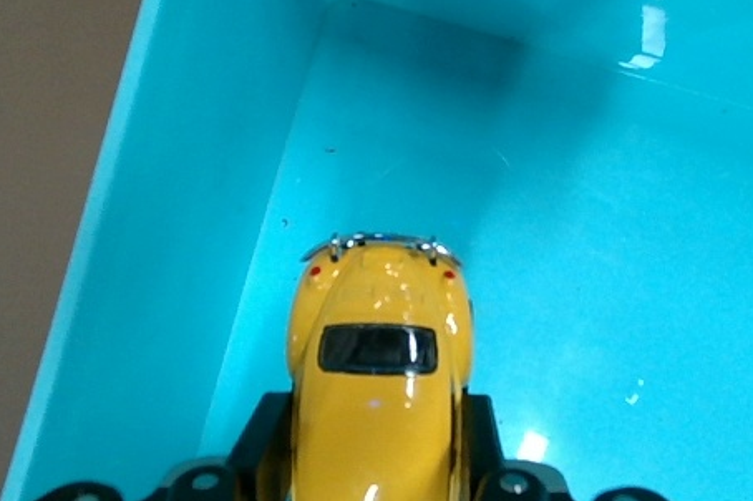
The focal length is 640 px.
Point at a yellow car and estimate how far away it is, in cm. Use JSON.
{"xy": [378, 354], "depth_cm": 14.3}
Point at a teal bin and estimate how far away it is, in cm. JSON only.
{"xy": [662, 113], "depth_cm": 23.2}
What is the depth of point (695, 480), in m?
0.23
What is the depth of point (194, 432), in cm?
23.6
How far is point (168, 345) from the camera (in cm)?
19.3
